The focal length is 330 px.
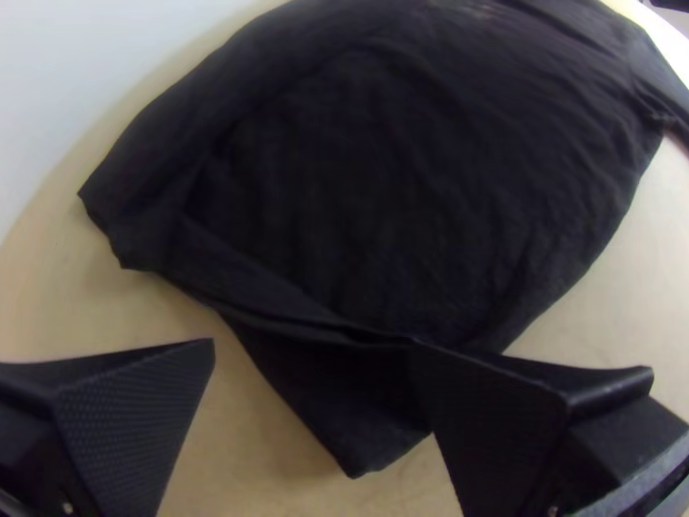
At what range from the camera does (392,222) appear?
184 mm

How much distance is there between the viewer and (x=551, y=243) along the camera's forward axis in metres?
0.16

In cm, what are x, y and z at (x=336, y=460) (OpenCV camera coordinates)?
(-0.2, 9.5, 13.5)

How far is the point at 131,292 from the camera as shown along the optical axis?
0.20m

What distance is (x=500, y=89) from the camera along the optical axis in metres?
0.21

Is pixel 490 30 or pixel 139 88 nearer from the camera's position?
pixel 490 30

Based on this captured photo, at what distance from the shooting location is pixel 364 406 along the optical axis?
13.4cm

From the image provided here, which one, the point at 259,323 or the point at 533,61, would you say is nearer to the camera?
the point at 259,323

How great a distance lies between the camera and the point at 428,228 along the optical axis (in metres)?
0.18

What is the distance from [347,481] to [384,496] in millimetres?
20

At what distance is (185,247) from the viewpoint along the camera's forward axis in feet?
0.64

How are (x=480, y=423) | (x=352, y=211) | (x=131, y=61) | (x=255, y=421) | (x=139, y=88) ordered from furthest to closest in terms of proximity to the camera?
(x=131, y=61), (x=139, y=88), (x=352, y=211), (x=255, y=421), (x=480, y=423)

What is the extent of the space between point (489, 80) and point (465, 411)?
23.9 centimetres

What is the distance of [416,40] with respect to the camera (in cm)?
24.2

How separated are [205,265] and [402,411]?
0.14m

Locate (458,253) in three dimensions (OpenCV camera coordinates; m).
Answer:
(0.062, -0.003, 0.170)

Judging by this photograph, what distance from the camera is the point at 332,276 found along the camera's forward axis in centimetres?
17.7

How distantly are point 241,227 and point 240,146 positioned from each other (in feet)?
0.23

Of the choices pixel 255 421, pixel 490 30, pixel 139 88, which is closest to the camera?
pixel 255 421

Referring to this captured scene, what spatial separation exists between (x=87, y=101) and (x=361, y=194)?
49.3 centimetres

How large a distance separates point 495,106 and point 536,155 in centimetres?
4.9

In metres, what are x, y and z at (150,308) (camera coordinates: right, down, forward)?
(-0.128, 0.033, 0.191)
